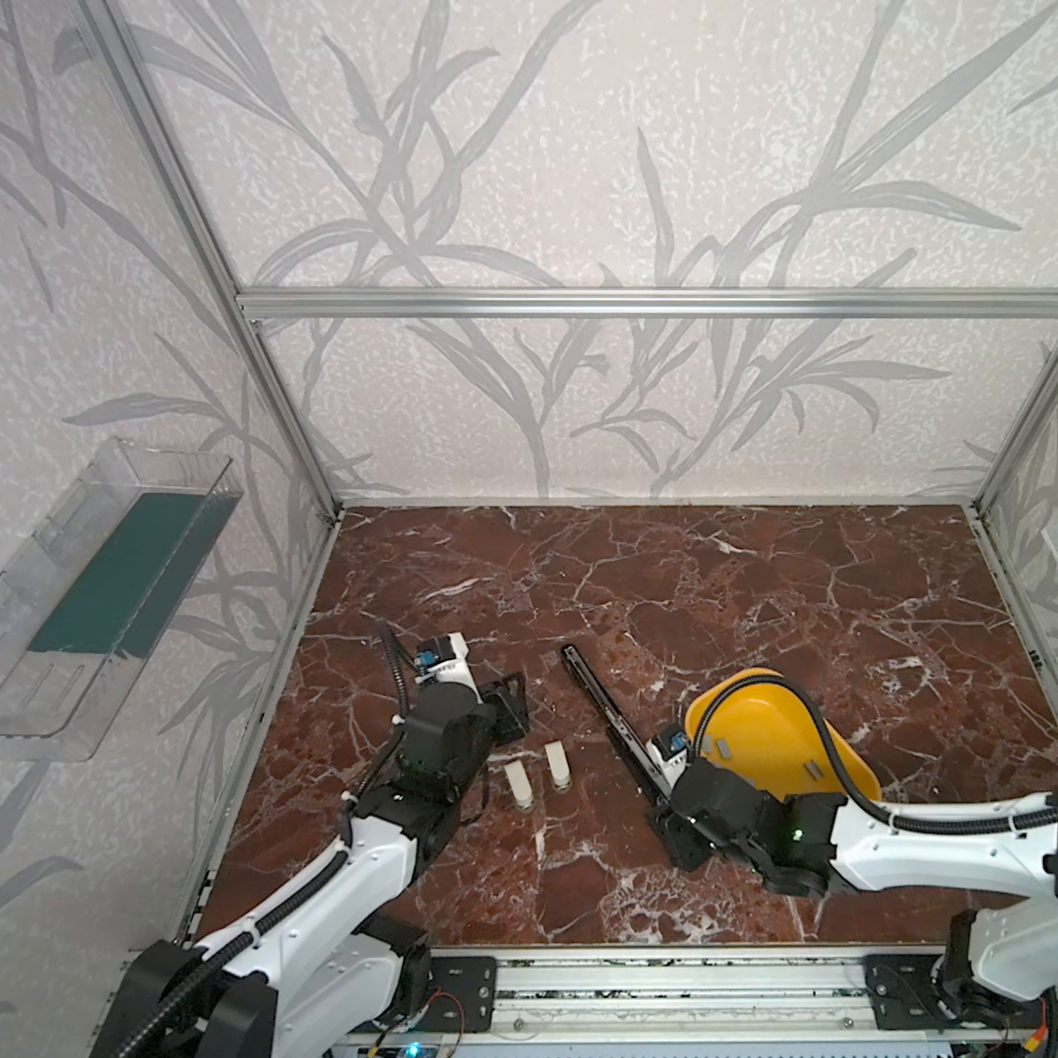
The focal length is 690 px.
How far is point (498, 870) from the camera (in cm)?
84.3
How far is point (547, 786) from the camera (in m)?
0.91
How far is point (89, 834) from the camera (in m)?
0.74
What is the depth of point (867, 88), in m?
0.79
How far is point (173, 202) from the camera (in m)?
0.83
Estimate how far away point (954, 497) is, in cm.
127.9
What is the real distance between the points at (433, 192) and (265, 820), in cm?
82.6
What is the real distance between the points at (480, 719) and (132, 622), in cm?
33.6
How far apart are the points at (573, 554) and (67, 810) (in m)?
0.72
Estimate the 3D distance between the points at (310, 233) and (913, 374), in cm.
89.7
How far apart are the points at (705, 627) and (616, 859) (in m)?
0.37
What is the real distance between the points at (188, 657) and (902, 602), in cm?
103.6
